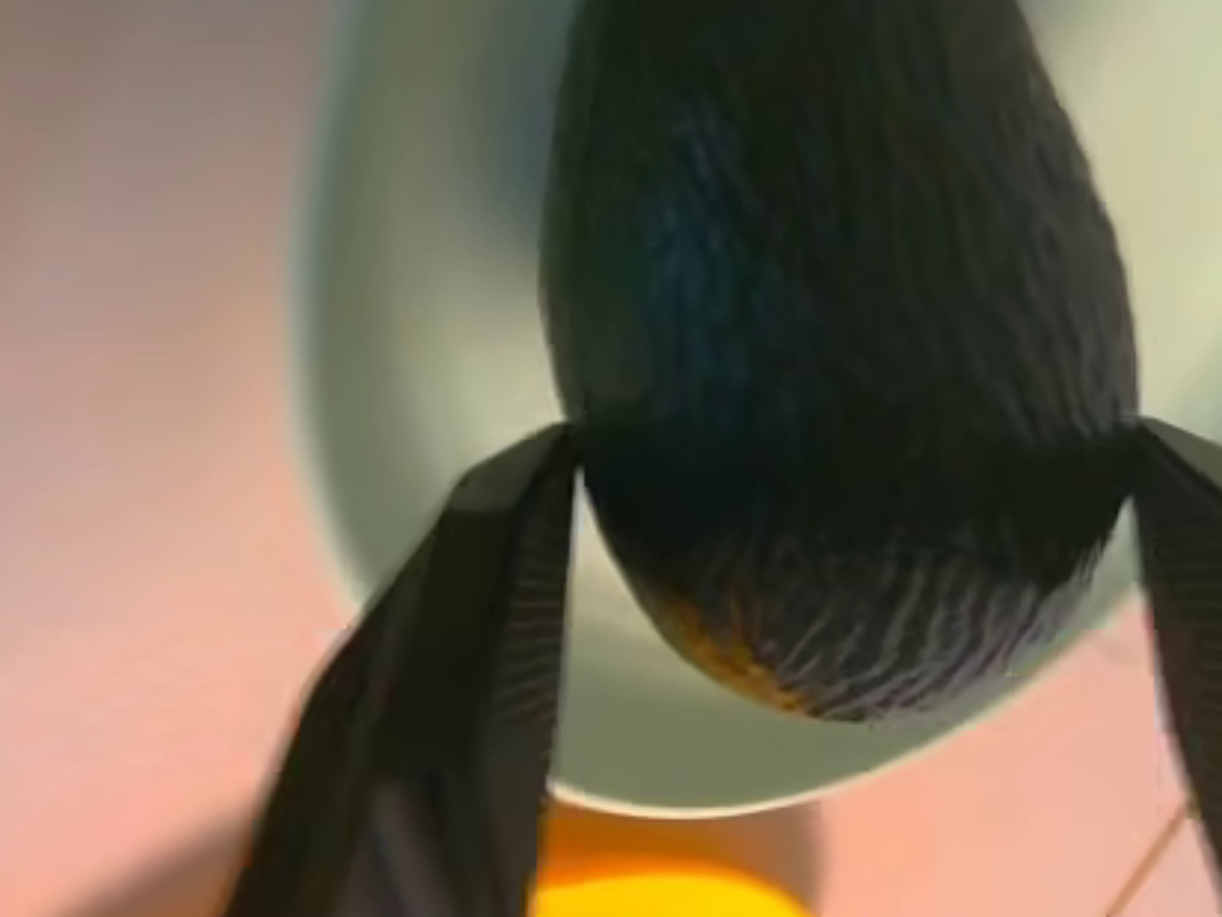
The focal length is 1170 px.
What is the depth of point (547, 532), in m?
0.103
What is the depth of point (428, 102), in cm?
13.8
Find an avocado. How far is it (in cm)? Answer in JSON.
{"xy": [837, 295], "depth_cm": 9.4}
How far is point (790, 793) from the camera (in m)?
0.200
